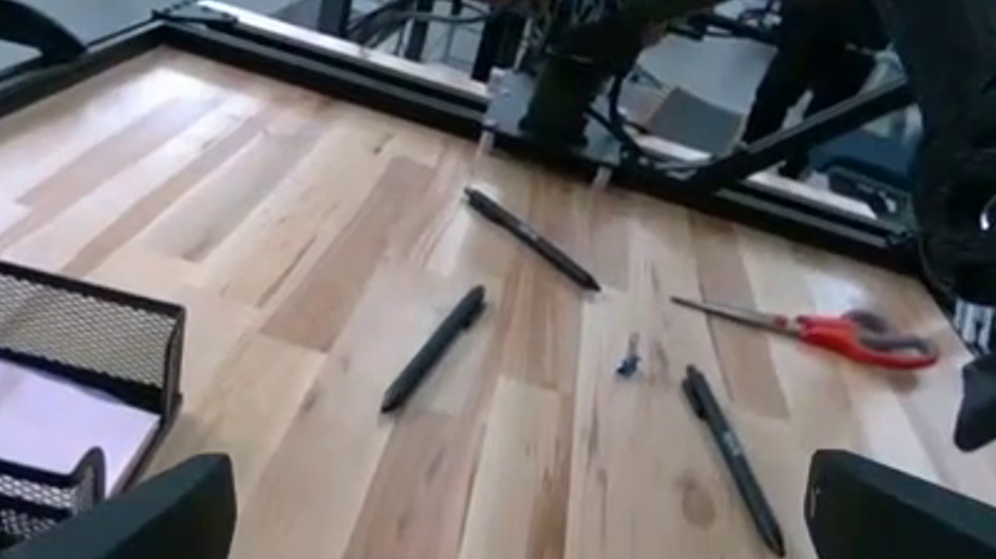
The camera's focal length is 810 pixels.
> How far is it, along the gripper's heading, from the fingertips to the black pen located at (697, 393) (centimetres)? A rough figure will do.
About 34 centimetres
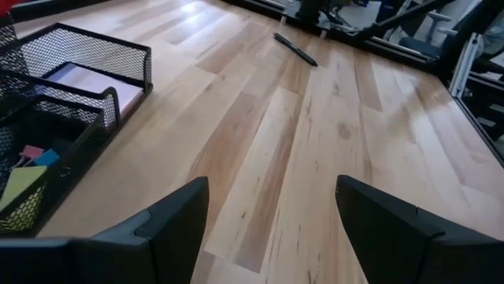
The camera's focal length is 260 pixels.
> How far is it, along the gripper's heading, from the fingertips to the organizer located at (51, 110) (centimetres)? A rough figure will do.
About 13 centimetres
